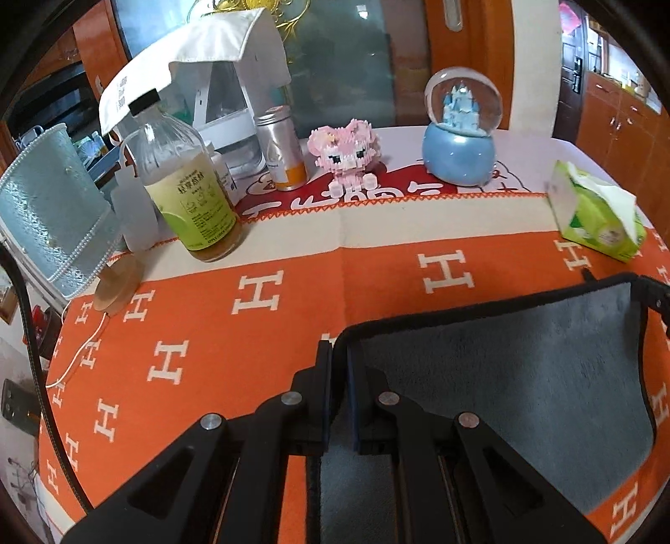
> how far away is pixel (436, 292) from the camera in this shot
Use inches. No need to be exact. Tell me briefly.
Pixel (436, 292) lies at roughly 8 inches from the camera.
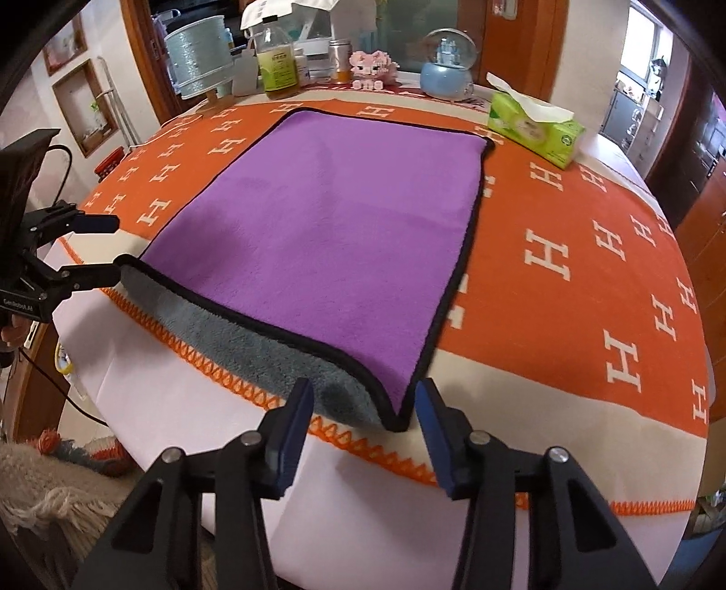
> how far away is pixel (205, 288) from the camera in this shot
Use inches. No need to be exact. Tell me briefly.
Pixel (205, 288) lies at roughly 8 inches from the camera.
